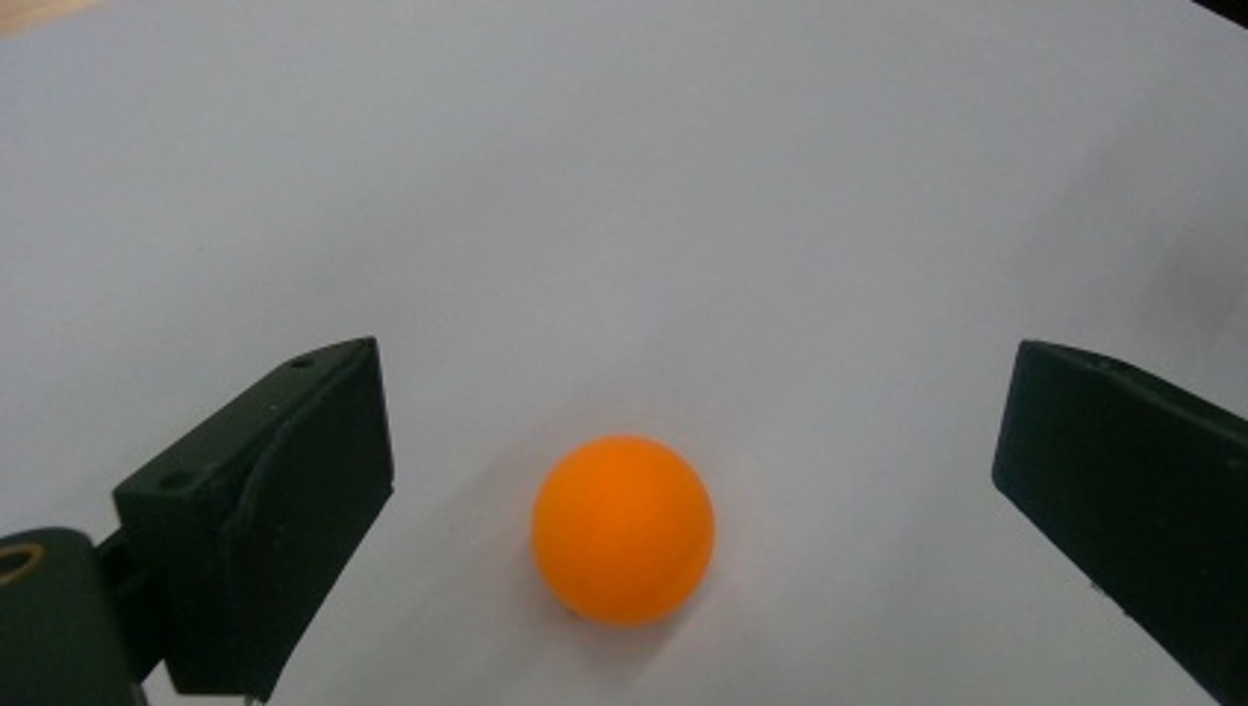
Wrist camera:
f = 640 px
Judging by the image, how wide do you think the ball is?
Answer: 3.8 centimetres
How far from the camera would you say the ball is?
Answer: 12.7 centimetres
